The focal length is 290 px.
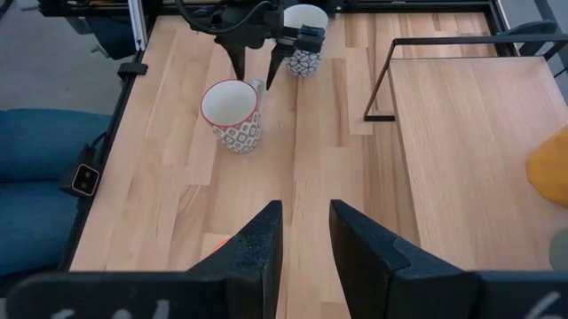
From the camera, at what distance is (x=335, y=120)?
1.711 ft

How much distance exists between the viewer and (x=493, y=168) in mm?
310

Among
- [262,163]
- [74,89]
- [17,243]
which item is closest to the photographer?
[262,163]

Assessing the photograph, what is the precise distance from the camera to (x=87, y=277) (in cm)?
3.5

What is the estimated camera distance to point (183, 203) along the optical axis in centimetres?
46.8

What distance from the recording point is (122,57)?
1.104 metres

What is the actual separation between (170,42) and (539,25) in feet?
2.337

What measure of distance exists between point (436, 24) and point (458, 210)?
1.614ft

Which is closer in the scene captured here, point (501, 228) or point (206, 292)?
point (206, 292)

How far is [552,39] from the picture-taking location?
1.174 ft

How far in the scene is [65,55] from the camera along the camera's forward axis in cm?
179.1

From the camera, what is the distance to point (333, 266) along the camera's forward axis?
1.363 ft

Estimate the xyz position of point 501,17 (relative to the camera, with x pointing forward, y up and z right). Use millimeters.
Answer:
(572, 290, 446)

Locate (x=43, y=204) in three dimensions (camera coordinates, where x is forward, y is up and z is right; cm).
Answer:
(58.6, -8.9, -48.8)

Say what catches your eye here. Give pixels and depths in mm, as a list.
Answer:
- blue-patterned mug [304, 64]: 525 mm

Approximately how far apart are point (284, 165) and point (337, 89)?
187mm

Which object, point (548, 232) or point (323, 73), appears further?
point (323, 73)

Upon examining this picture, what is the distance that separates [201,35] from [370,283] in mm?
670
